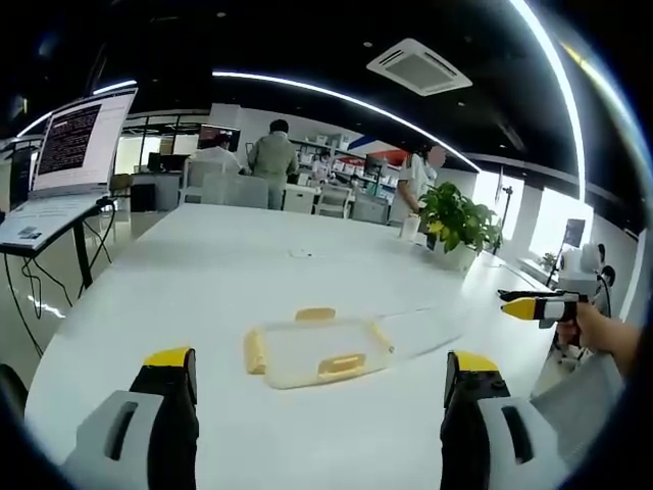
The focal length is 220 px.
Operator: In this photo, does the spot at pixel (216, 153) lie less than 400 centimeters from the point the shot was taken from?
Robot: yes
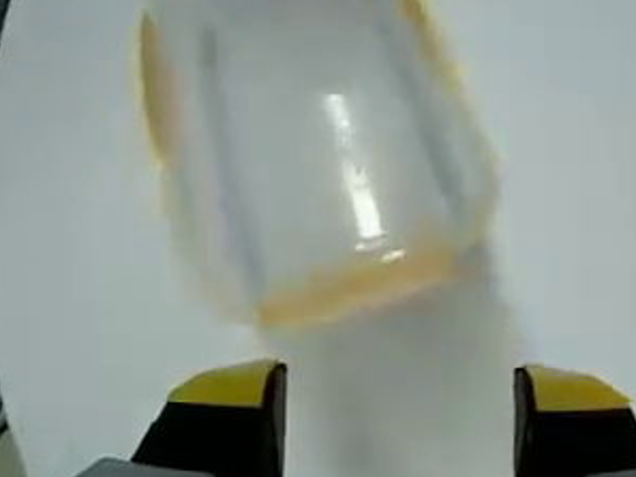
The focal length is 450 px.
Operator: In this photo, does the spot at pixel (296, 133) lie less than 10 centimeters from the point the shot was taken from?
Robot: no
